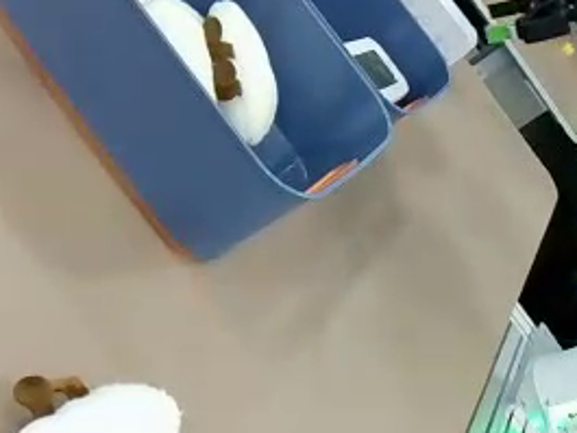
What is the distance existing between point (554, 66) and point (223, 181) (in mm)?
1917

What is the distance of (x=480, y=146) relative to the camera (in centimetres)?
97.8

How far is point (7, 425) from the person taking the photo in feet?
1.155

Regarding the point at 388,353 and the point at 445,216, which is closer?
the point at 388,353

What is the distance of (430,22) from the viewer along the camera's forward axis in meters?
1.010

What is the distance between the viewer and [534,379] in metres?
1.051

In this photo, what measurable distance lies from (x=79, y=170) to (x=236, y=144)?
0.106 m

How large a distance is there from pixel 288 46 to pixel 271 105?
7.3cm

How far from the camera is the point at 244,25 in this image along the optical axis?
556mm

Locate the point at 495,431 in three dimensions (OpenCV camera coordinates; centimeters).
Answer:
(25.3, 26.7, 92.8)

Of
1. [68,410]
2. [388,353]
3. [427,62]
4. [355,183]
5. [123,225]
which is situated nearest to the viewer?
[68,410]

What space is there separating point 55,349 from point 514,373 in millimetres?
789

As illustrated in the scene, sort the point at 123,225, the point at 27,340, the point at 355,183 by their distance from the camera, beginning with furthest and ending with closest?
the point at 355,183 > the point at 123,225 > the point at 27,340

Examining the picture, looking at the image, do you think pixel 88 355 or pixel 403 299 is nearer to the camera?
pixel 88 355

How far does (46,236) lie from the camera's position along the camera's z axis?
0.431m

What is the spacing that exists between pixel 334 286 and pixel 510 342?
1.845 feet

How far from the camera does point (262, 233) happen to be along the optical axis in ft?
1.871

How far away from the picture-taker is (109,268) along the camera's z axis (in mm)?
451

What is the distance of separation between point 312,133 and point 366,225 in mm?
97

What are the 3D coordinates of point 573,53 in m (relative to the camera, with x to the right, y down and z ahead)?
(0.910, -0.546, 2.418)

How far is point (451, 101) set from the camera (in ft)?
3.276

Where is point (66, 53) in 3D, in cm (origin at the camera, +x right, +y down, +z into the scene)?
(-14.0, -10.2, 47.5)
